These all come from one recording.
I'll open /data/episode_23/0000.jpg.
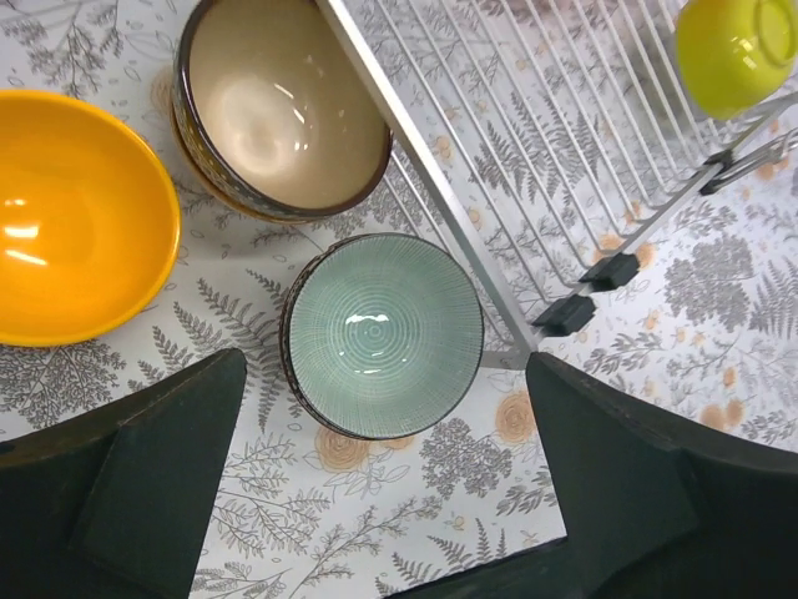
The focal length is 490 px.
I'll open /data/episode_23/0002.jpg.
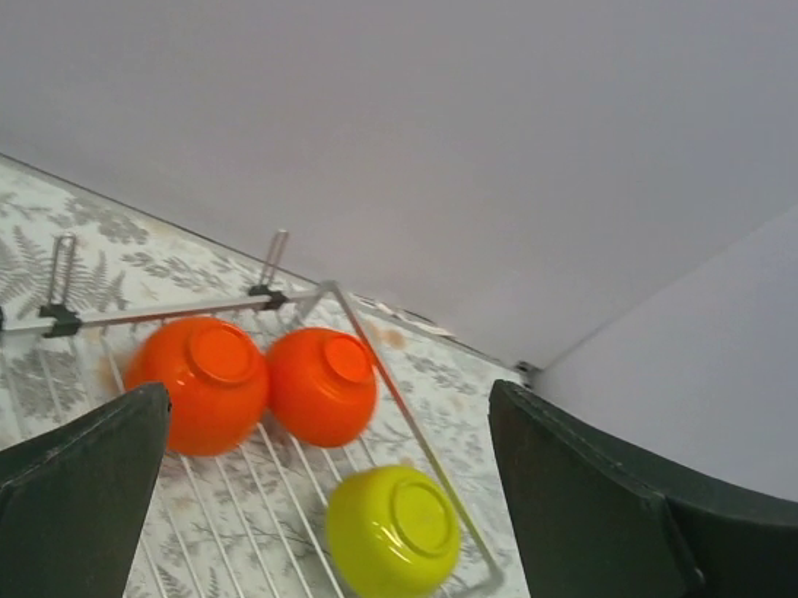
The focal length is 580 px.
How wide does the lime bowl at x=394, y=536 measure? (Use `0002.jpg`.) 105 mm
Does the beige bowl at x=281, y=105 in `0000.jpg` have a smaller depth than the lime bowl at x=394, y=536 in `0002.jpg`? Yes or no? yes
